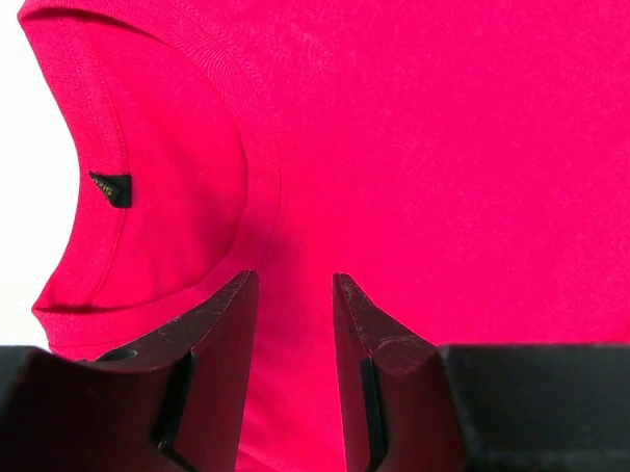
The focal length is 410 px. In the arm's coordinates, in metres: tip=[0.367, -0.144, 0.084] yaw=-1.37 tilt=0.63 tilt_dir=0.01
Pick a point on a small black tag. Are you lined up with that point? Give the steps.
Small black tag: pixel (115, 186)
Going straight down, the gripper lands at: (281, 234)
Gap right in the image ≈ -0.080 m
Gap up in the image ≈ 0.027 m
Image right, in the arm's axes = (cos(yaw), sin(yaw)) = (cos(-1.37), sin(-1.37)) = (0.199, -0.980)
Image up, in the arm's axes = (-sin(yaw), cos(yaw)) = (0.980, 0.199)
Move = gap right × image right + gap up × image up = -0.080 × (0.199, -0.980) + 0.027 × (0.980, 0.199) = (0.011, 0.084) m
Target = tip + move = (0.367, -0.144) + (0.011, 0.084) = (0.378, -0.060) m
Distance to move = √(0.011² + 0.084²) = 0.085 m
Lined up (within 0.02 m)? 0.085 ≥ 0.02, so no
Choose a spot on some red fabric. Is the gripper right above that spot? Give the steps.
Red fabric: pixel (435, 141)
Going straight down, the gripper lands at: (281, 234)
Gap right in the image ≈ 0.077 m
Gap up in the image ≈ 0.048 m
Image right, in the arm's axes = (cos(yaw), sin(yaw)) = (cos(-1.37), sin(-1.37)) = (0.199, -0.980)
Image up, in the arm's axes = (-sin(yaw), cos(yaw)) = (0.980, 0.199)
Move = gap right × image right + gap up × image up = 0.077 × (0.199, -0.980) + 0.048 × (0.980, 0.199) = (0.062, -0.066) m
Target = tip + move = (0.367, -0.144) + (0.062, -0.066) = (0.429, -0.210) m
Distance to move = √(0.062² + (-0.066)²) = 0.091 m
Lined up (within 0.02 m)? 0.091 ≥ 0.02, so no
